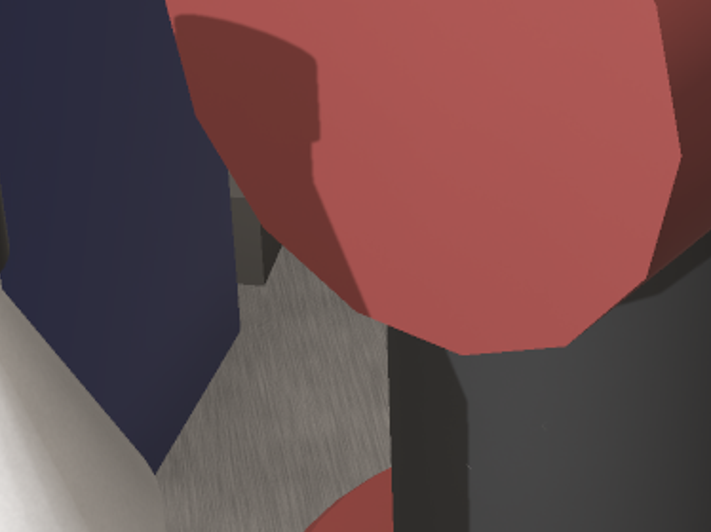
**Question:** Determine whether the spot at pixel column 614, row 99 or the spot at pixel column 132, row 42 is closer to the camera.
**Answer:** The spot at pixel column 614, row 99

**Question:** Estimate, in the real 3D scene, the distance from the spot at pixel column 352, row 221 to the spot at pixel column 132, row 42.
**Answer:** 16.4 centimeters

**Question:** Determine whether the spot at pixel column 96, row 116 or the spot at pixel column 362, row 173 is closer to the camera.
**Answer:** The spot at pixel column 362, row 173

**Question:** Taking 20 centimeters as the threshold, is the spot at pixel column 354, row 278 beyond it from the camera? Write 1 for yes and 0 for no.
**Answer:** 1

